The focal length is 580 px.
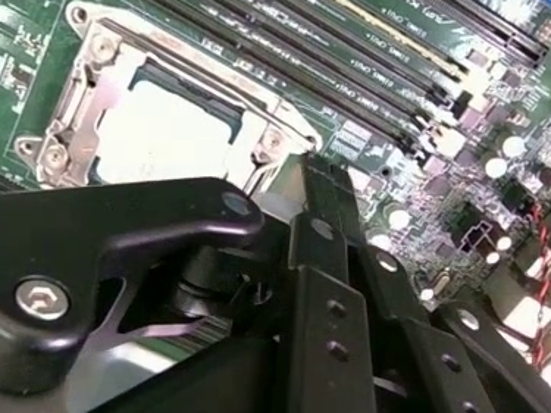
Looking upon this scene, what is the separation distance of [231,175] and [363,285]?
0.111 m

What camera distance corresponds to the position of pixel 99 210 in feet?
0.308

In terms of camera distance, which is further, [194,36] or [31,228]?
[194,36]

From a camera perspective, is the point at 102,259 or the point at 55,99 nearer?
the point at 102,259

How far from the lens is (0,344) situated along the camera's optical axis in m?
0.067

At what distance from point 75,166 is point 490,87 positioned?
151mm

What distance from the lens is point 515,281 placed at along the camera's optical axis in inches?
9.01

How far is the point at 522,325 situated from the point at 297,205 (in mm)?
131

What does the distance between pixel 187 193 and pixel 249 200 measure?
0.048 feet

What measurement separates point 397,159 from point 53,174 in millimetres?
133

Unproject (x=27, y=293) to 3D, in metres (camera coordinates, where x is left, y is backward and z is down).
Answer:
(0.031, -0.072, 0.011)

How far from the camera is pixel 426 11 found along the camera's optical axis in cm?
20.3

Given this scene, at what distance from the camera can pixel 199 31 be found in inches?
8.04

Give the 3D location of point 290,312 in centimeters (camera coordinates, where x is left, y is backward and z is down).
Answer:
(-0.2, -9.1, 1.7)

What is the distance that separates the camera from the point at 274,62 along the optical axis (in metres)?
0.209

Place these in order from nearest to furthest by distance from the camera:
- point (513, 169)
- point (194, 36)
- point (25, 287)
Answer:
point (25, 287)
point (194, 36)
point (513, 169)

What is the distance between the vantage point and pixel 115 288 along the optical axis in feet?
0.322

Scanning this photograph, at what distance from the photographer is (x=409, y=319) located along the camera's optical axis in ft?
0.339

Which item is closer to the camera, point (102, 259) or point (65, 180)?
point (102, 259)

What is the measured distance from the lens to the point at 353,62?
0.209 m

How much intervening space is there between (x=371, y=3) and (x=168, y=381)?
0.164 meters

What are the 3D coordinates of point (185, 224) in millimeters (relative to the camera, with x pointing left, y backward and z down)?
(16, -103, 3)

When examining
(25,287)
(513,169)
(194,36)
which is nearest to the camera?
(25,287)
